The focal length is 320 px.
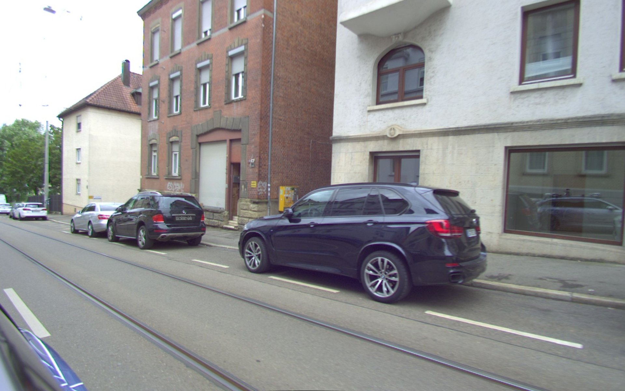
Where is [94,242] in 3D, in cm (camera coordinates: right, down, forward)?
(-786, 172, 1197)

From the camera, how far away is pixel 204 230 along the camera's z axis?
1068 cm

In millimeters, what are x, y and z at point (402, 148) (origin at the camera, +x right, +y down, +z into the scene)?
(2570, -1227, 8830)

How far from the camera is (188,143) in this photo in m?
16.3

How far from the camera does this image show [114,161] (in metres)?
28.9

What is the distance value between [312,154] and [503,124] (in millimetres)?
8995

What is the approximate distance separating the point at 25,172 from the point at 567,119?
230ft

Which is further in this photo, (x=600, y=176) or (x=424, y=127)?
(x=600, y=176)

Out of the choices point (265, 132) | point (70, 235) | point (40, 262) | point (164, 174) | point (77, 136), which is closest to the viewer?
point (40, 262)

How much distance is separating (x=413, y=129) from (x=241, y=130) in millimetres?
7634

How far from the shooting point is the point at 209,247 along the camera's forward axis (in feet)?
35.5

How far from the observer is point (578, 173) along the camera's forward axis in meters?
10.4

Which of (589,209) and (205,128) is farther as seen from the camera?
(205,128)

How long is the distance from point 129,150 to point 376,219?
30740 millimetres

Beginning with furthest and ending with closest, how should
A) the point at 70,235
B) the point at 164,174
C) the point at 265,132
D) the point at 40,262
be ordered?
the point at 164,174
the point at 70,235
the point at 265,132
the point at 40,262

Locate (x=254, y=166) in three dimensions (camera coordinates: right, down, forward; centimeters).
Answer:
(-212, -107, 1295)

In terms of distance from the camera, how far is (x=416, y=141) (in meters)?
8.58

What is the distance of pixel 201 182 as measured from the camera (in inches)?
627

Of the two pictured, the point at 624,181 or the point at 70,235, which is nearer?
the point at 624,181

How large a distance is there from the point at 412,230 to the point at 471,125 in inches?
180

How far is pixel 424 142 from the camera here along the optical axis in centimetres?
842

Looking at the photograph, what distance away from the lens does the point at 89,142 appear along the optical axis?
27.4 metres

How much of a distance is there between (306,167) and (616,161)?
10551 millimetres
